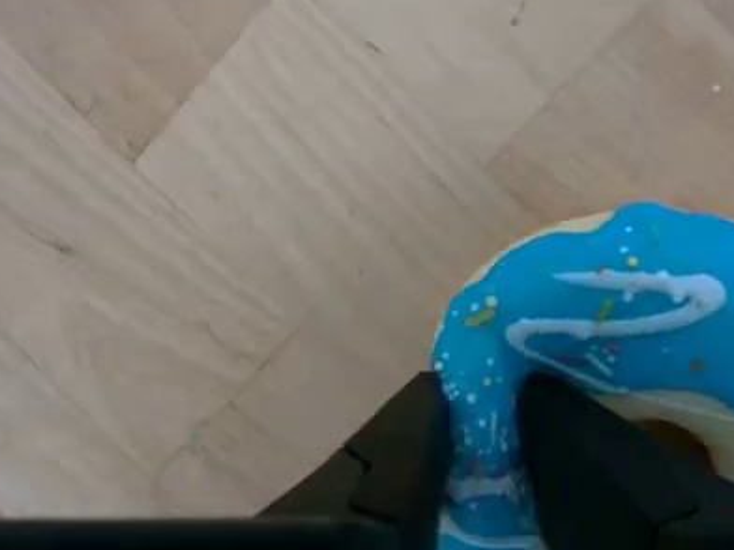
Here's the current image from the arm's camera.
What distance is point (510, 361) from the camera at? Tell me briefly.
Estimated at 3.5 inches.
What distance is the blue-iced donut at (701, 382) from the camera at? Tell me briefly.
Estimated at 3.2 inches.
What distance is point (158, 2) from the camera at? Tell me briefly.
Estimated at 4.9 inches.
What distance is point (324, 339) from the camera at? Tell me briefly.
Estimated at 4.9 inches.
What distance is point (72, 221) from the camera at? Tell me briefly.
Estimated at 5.2 inches.
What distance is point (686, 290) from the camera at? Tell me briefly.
Estimated at 3.1 inches.
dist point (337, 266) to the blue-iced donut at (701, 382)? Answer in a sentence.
They're about 2.7 inches apart.
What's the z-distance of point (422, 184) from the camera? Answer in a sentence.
The camera is 4.6 inches from point (422, 184).
